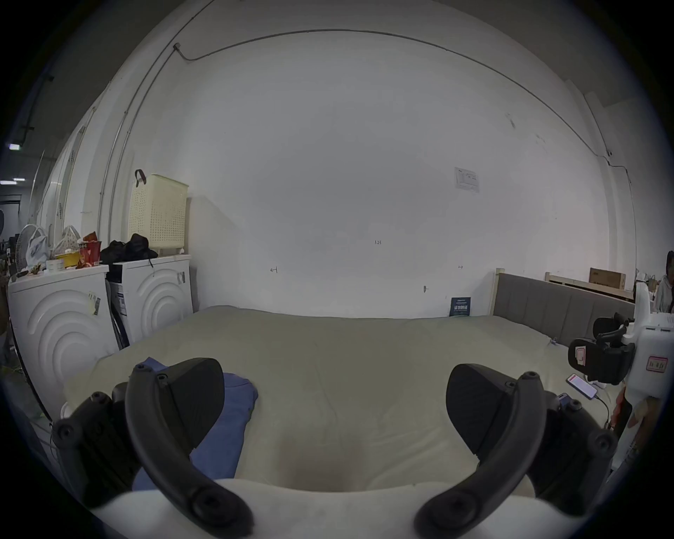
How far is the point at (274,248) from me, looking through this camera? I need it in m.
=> 1.209 m
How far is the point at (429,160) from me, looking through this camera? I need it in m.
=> 1.146 m
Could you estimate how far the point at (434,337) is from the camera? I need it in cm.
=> 87.3 cm
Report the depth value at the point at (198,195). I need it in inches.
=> 46.1 in
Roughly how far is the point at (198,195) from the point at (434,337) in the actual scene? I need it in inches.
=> 69.6 in
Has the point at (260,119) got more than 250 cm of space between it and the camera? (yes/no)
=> no
